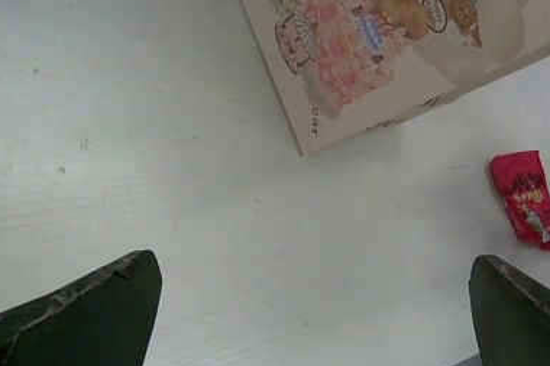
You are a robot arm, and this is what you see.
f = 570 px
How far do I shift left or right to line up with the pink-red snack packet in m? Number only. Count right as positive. 0.180
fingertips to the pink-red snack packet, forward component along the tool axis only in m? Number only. 0.281
